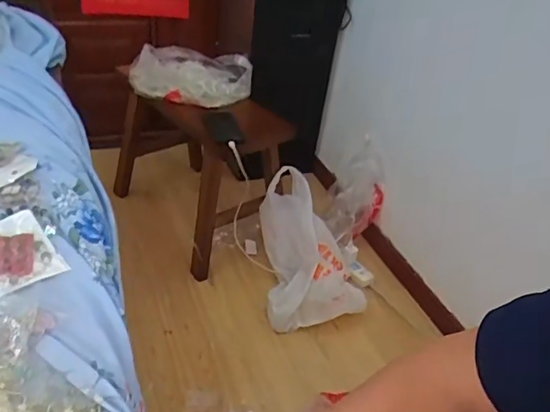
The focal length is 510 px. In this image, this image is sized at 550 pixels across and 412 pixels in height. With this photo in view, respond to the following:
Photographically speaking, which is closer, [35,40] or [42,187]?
[42,187]

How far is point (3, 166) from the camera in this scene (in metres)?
0.625

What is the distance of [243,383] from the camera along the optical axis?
128.2 cm

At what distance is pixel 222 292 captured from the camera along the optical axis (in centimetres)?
149.0

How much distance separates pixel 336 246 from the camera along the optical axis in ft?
5.134

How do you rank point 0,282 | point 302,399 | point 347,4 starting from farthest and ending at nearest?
point 347,4 → point 302,399 → point 0,282

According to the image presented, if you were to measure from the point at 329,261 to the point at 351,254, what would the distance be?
18.7cm

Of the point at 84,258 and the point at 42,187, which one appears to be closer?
the point at 84,258

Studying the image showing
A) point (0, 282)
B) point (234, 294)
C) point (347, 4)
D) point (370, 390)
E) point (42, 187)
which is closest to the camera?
point (370, 390)

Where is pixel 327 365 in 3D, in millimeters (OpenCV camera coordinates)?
(141, 427, 1346)

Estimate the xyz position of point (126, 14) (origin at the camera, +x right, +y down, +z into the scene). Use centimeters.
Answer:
(-52.6, -67.8, 180.4)

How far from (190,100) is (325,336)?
754 mm

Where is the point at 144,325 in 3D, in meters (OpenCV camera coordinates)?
(-0.348, 0.319, 1.326)

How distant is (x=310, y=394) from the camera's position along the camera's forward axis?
1291 mm

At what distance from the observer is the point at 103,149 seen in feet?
6.524

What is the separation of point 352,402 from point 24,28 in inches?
38.50

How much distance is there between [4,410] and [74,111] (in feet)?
1.740

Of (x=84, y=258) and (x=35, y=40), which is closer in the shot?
(x=84, y=258)

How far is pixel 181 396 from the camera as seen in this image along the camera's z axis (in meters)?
1.175

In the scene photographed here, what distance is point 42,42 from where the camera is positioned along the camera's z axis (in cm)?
95.4

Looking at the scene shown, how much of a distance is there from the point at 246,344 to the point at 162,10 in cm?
121.8

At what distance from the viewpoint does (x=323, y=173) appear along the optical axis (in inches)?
73.58

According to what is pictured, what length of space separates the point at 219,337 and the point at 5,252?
895 mm
